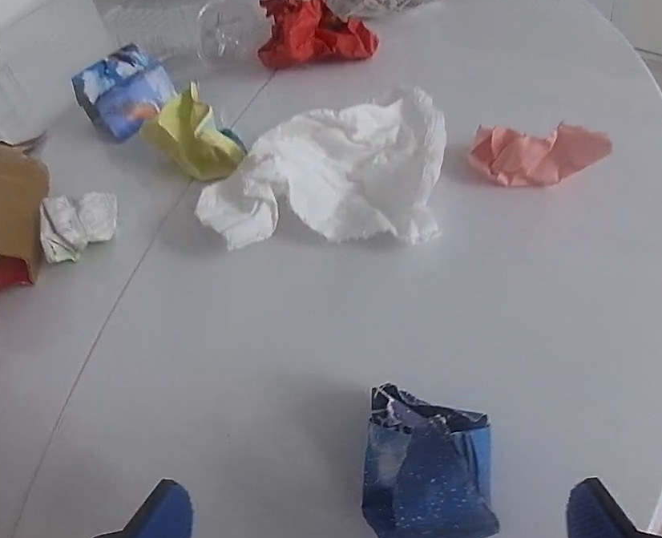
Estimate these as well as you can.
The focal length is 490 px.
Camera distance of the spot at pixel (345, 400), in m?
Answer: 0.152
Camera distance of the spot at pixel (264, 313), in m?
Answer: 0.180
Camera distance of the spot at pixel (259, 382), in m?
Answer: 0.162
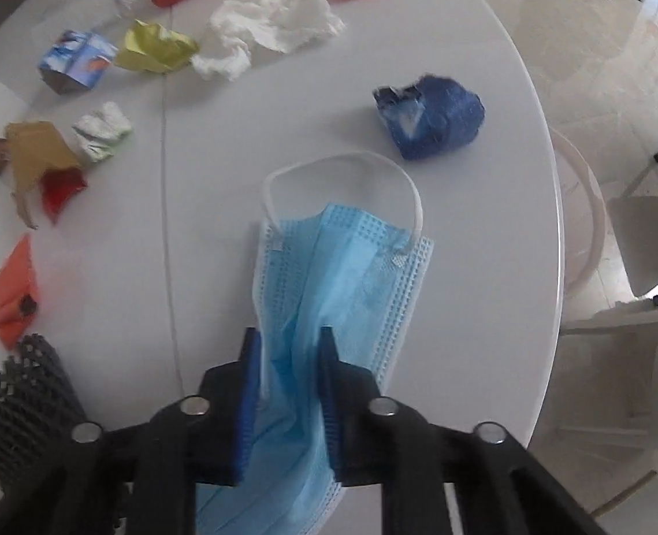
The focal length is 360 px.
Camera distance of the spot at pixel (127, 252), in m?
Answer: 0.171
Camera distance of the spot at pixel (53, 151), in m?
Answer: 0.165
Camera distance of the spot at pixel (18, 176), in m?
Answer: 0.153
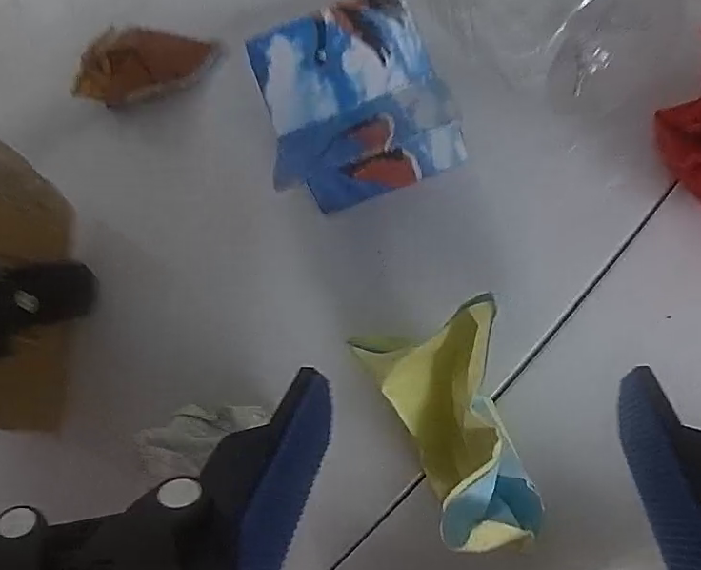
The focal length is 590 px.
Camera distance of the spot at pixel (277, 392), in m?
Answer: 0.171
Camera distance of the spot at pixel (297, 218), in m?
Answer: 0.189
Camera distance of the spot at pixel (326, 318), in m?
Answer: 0.173
